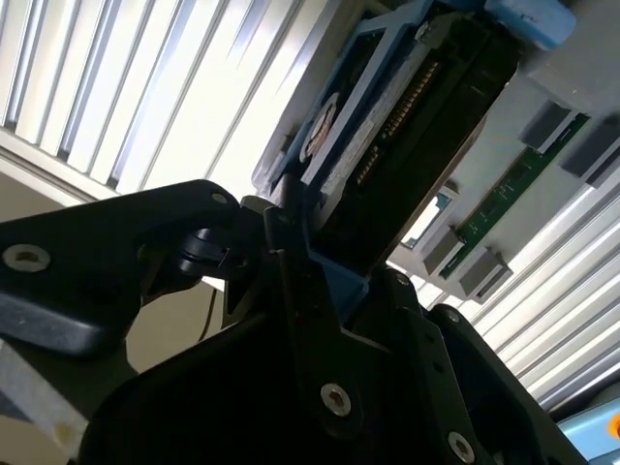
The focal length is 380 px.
Question: What is the depth value of the spot at pixel (62, 113)?
Answer: 276 millimetres

Question: Is the spot at pixel (417, 254) set back farther from the camera than the spot at pixel (170, 189)? (yes/no)
Answer: yes

Question: Tell me how far into the scene the spot at pixel (151, 185) sits, measured from the camera.
Answer: 297 millimetres

Question: Estimate how far from the lens the spot at pixel (536, 211) is.
Answer: 276 millimetres

Question: Camera distance of the spot at pixel (534, 224)?
Answer: 281 millimetres

Question: distance the spot at pixel (530, 179) and the spot at pixel (62, 113)
Answer: 328 millimetres

Question: Please estimate how far the spot at pixel (170, 189) lies from the spot at pixel (417, 254).
Answer: 227 millimetres

Question: What distance is the spot at pixel (530, 179) from the camera at?
Answer: 246 millimetres

